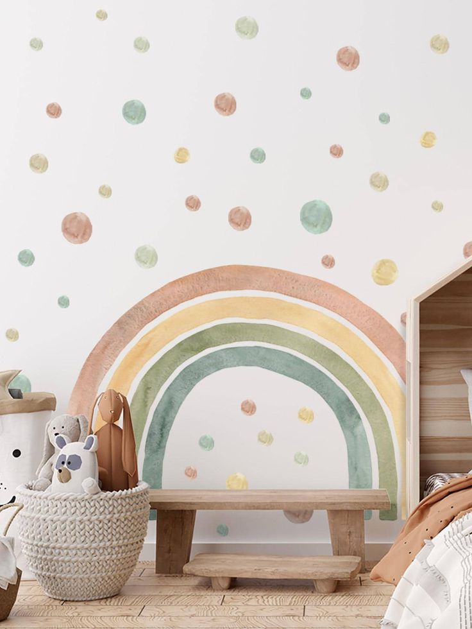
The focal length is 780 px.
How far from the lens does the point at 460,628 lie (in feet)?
4.57

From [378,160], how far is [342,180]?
14 centimetres

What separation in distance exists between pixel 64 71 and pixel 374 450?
5.54 ft

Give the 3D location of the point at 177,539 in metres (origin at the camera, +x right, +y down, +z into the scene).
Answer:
(-0.18, 0.71, 2.47)

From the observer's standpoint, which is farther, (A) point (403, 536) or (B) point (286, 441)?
(B) point (286, 441)

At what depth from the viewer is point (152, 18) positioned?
2705 mm

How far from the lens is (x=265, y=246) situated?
8.74 ft

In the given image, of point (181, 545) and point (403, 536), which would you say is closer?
point (403, 536)

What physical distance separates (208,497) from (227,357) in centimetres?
48

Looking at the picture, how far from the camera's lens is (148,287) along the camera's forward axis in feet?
8.79

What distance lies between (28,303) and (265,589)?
1.24 meters

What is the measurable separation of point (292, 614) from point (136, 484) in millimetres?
583

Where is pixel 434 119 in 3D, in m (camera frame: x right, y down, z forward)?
(0.68, -0.67, 2.65)

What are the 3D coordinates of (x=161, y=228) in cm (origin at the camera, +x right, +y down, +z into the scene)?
(-26, -30, 269)

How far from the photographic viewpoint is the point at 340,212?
2.65 meters

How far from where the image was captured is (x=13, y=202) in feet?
8.97

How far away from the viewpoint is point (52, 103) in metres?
2.73

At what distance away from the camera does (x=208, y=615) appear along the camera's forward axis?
81.3 inches

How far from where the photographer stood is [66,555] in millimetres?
2127

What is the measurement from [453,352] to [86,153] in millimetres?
1429

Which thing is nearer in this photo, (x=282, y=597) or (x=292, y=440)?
(x=282, y=597)
